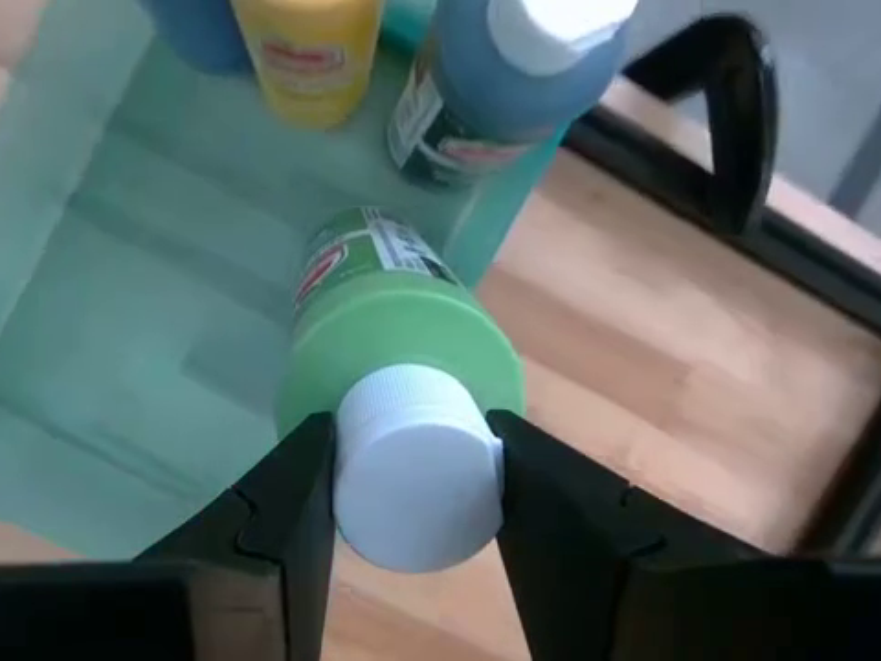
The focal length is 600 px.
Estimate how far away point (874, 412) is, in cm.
30.4
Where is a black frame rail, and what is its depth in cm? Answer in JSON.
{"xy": [711, 61], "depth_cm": 26.2}
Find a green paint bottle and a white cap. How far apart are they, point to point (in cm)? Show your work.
Green paint bottle: pixel (406, 364), depth ~ 10.2 cm
White cap: pixel (417, 470), depth ~ 8.4 cm
Offset in the image plane ~ 1.4 cm
Depth offset = 10.2 - 8.4 = 1.8 cm
Straight-line distance = sqrt(offset in the image plane**2 + depth offset**2) = sqrt(1.4**2 + 1.8**2) = 2.3 cm
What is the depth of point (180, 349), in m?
0.283
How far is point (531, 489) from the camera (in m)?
0.080
